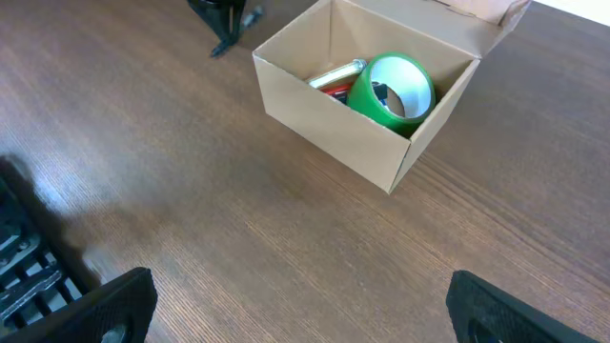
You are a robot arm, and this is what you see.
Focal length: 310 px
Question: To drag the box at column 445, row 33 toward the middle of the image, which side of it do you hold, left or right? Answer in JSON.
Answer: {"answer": "left"}

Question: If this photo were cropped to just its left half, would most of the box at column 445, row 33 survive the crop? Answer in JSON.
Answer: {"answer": "no"}

